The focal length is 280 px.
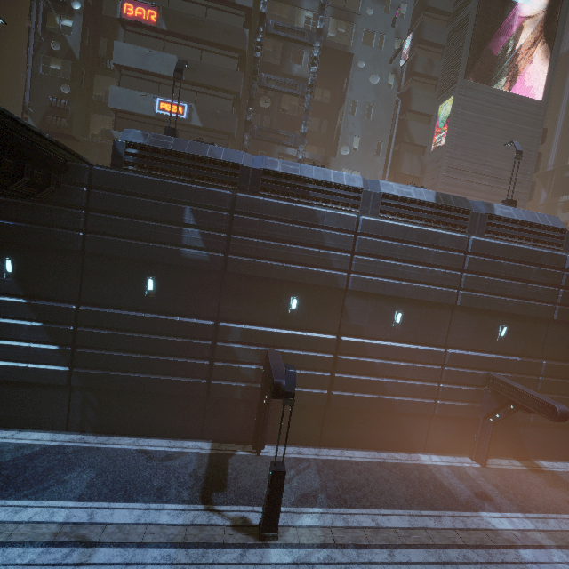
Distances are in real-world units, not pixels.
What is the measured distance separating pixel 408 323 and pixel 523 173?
2352 cm

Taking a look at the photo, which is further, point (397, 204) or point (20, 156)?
point (397, 204)

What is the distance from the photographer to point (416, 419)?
15.4 m

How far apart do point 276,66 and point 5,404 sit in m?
29.1

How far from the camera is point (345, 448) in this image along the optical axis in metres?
15.0

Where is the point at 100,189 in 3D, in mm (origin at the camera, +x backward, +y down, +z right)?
(-12227, -4069, -7890)

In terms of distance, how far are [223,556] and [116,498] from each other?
14.5ft

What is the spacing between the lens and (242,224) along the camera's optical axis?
12953 millimetres

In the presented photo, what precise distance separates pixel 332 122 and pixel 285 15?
948 cm

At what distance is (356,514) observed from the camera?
36.1 ft

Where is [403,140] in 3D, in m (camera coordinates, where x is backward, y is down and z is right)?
(-27.94, -14.19, 11.66)

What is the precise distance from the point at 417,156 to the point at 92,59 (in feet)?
96.6

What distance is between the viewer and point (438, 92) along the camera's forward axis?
2759 centimetres

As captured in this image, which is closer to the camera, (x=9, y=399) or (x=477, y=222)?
(x=9, y=399)

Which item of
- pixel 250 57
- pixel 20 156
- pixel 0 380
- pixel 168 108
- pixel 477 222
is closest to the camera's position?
pixel 20 156

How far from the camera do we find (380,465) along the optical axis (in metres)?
14.1

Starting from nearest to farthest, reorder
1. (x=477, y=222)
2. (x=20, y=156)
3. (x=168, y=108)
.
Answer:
(x=20, y=156), (x=477, y=222), (x=168, y=108)

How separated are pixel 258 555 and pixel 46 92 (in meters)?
30.7

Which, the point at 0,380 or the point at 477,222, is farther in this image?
the point at 477,222

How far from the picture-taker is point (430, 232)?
14.2 m

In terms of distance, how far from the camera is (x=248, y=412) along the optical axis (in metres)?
14.1

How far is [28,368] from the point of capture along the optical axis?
40.5 ft

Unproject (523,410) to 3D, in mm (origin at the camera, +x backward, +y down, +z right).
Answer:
(-13508, 5973, 11334)
